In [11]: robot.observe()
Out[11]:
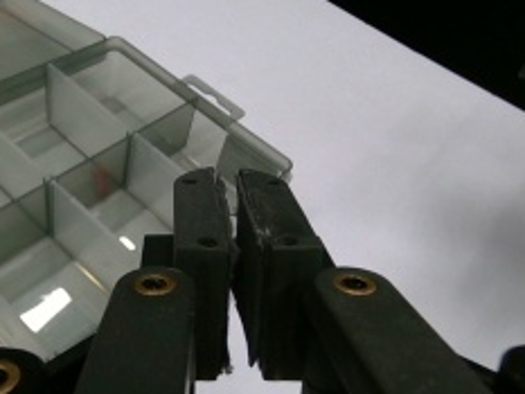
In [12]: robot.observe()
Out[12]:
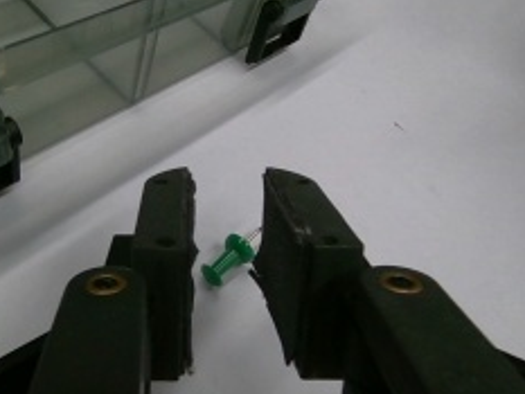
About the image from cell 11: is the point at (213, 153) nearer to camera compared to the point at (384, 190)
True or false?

True.

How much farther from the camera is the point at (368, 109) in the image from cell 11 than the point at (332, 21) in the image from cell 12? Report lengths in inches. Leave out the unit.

6.4

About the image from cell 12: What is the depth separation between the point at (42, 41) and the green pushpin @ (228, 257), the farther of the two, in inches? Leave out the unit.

1.2

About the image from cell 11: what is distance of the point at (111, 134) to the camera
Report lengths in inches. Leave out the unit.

9.4

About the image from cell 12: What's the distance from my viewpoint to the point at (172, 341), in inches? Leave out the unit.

2.8

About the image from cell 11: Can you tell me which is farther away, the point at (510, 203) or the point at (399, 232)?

point at (510, 203)

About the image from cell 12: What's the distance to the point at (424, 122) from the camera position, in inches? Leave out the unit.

7.8

